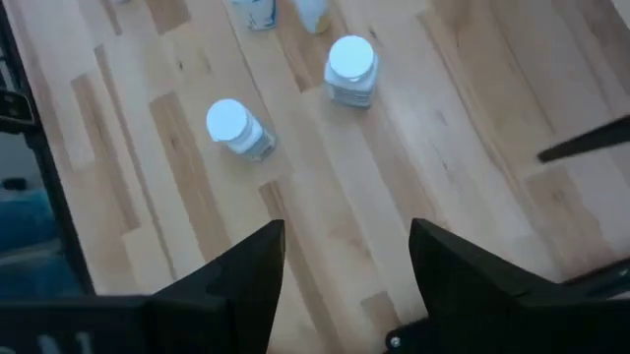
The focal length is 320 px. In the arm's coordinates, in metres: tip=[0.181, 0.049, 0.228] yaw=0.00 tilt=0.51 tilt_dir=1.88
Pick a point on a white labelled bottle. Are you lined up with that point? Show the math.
White labelled bottle: at (311, 23)
Spot straight below the gripper: (368, 223)
Error right in the picture ~ -0.056 m
Error up in the picture ~ 0.217 m
Picture right, in the arm's axes = (cos(yaw), sin(yaw)) = (cos(0.00), sin(0.00)) = (1.000, 0.000)
Picture up, in the arm's axes = (-sin(yaw), cos(yaw)) = (0.000, 1.000)
Move = error right * picture right + error up * picture up = -0.056 * (1.000, 0.000) + 0.217 * (0.000, 1.000) = (-0.056, 0.217) m
Target = tip + move = (0.181, 0.049) + (-0.056, 0.217) = (0.125, 0.266) m
Length of the move = sqrt((-0.056)**2 + 0.217**2) = 0.224 m
Lined up (within 0.02 m)? 0.224 >= 0.02, so no
